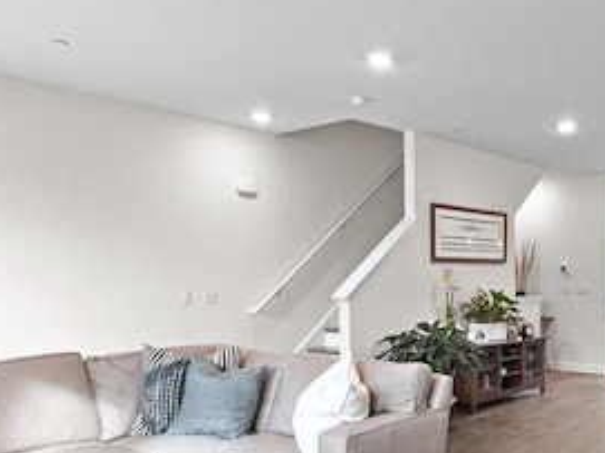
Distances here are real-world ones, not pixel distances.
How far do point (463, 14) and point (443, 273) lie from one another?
3150 millimetres

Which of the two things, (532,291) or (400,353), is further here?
(532,291)

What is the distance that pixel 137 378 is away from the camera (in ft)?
12.1

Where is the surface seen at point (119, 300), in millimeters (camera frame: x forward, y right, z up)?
(4888, -1279, -554)

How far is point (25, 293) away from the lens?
4.50 metres

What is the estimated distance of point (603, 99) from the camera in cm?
442

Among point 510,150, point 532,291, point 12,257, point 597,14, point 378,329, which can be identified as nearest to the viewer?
point 597,14

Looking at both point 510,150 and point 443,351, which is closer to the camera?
point 443,351

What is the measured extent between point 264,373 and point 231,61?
188 centimetres

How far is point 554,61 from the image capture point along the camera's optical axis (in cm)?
371

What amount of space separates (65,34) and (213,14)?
0.88m

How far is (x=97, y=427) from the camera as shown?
3521 mm

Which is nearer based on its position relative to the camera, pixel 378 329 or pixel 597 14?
pixel 597 14

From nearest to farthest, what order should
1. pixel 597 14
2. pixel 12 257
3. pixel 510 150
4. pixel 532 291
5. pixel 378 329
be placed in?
1. pixel 597 14
2. pixel 12 257
3. pixel 378 329
4. pixel 510 150
5. pixel 532 291

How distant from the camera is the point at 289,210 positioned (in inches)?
237

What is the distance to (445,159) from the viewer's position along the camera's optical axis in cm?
591

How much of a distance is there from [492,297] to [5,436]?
437 cm

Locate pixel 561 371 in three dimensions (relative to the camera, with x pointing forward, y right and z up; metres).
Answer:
(7.58, 3.35, -1.88)

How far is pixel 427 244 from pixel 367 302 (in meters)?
0.89

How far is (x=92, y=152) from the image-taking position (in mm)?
4849

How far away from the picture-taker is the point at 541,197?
27.1ft

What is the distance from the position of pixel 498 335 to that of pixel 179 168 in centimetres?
320

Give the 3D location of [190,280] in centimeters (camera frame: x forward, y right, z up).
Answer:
(529, -85, -45)
